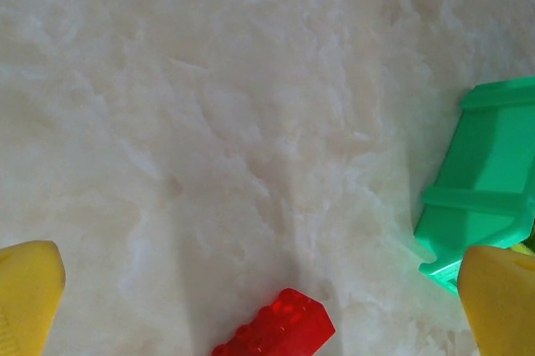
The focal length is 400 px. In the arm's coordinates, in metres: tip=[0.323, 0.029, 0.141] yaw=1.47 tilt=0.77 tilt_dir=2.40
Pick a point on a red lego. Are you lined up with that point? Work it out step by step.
Red lego: at (289, 329)
Where the gripper would land if lowered straight down: (132, 214)
Gap right in the picture ≈ 0.078 m
Gap up in the picture ≈ -0.059 m
Picture right, in the arm's axes = (cos(yaw), sin(yaw)) = (cos(1.47), sin(1.47)) = (0.101, 0.995)
Picture up, in the arm's axes = (-sin(yaw), cos(yaw)) = (-0.995, 0.101)
Move = gap right × picture right + gap up × picture up = 0.078 × (0.101, 0.995) + (-0.059) × (-0.995, 0.101) = (0.067, 0.072) m
Target = tip + move = (0.323, 0.029) + (0.067, 0.072) = (0.390, 0.101) m
Distance to move = √(0.067² + 0.072²) = 0.098 m
Lined up (within 0.02 m)? 0.098 ≥ 0.02, so no
